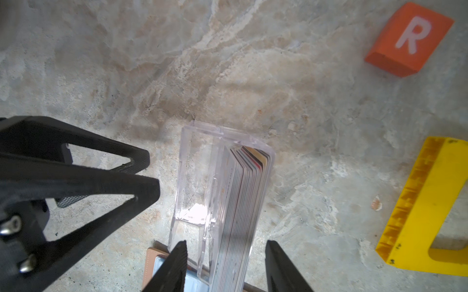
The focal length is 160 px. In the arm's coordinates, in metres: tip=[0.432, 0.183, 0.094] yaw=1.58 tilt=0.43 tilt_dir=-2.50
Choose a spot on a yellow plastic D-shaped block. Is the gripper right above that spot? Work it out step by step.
Yellow plastic D-shaped block: pixel (416, 204)
Spot straight below the gripper: (226, 246)
Error right in the image ≈ 0.128 m
Error up in the image ≈ 0.017 m
Image right, in the arm's axes = (cos(yaw), sin(yaw)) = (cos(1.58), sin(1.58)) = (-0.009, 1.000)
Image up, in the arm's axes = (-sin(yaw), cos(yaw)) = (-1.000, -0.009)
Move = error right · image right + error up · image up = 0.128 · (-0.009, 1.000) + 0.017 · (-1.000, -0.009) = (-0.018, 0.128) m
New position = tip + move = (0.432, 0.183) + (-0.018, 0.128) = (0.414, 0.311) m
Length of the move = √((-0.018)² + 0.128²) = 0.129 m
Lined up (within 0.02 m)? 0.129 ≥ 0.02, so no
